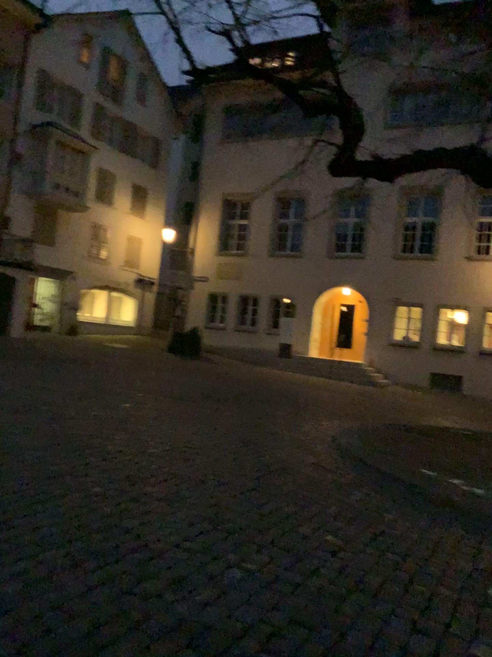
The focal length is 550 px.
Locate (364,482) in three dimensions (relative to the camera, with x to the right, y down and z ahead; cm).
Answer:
(107, 145, 493)

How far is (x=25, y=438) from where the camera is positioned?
4.97 metres

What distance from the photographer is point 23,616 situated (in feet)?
7.42

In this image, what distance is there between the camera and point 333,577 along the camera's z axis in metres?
2.92

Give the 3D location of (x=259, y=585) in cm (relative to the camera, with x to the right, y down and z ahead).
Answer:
(7, 132, 274)

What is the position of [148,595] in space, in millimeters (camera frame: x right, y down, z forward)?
(-447, 1269, 2533)

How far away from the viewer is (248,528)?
3.50 meters

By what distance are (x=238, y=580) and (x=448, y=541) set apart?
5.34ft

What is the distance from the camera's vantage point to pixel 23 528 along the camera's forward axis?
3.12 meters

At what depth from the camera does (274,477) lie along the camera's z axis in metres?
4.78

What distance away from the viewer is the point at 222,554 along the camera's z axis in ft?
10.1

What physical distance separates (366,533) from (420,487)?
1.48 meters

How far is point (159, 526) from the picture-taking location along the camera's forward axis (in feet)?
11.0

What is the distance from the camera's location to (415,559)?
10.7 ft
